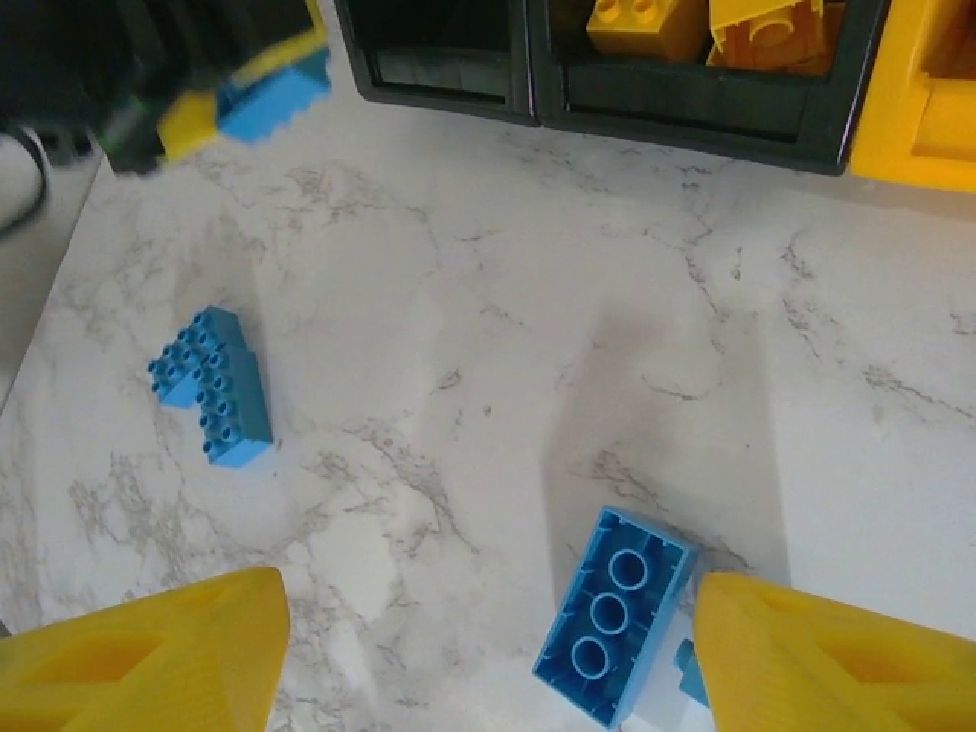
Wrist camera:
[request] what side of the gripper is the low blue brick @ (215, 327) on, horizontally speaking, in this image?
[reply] left
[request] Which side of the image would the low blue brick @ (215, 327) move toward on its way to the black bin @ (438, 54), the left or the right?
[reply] right
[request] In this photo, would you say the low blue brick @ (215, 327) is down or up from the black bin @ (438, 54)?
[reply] down
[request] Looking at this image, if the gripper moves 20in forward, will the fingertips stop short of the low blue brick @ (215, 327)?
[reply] no
